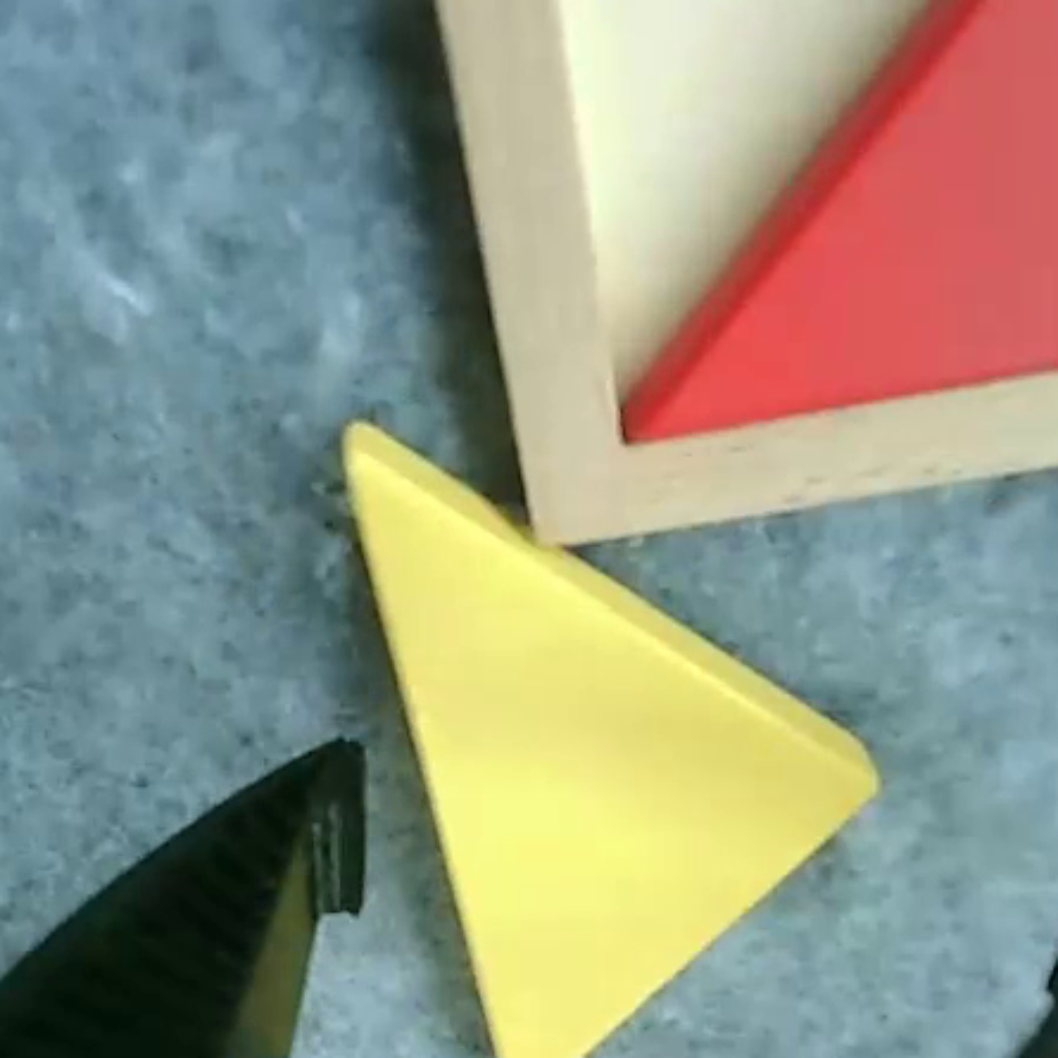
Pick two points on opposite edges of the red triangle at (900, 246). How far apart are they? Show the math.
True size ≈ 2.8 cm
Edge pixels: (872, 84), (926, 391)
Size in pixels = √((926 − 872)² + (391 − 84)²) = 312 px
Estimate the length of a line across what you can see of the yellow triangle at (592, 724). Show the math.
True size ≈ 3.9 cm
Edge pixels: (423, 769), (761, 680)
Size in pixels = √((761 − 423)² + (769 − 680)²) = 350 px
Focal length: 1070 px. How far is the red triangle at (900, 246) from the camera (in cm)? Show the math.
Distance = focal length × true size / size in pixels = 1070 × 2.8 / 312 = 9.6 cm
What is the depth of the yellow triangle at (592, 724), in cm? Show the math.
Distance = focal length × true size / size in pixels = 1070 × 3.9 / 350 = 11.9 cm
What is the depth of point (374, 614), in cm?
12.2
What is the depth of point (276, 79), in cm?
9.9
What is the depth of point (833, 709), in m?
0.127
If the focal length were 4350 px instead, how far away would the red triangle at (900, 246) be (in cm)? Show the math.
Distance = focal length × true size / size in pixels = 4350 × 2.8 / 312 = 39.0 cm
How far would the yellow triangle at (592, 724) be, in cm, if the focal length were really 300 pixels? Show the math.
Distance = focal length × true size / size in pixels = 300 × 3.9 / 350 = 3.3 cm
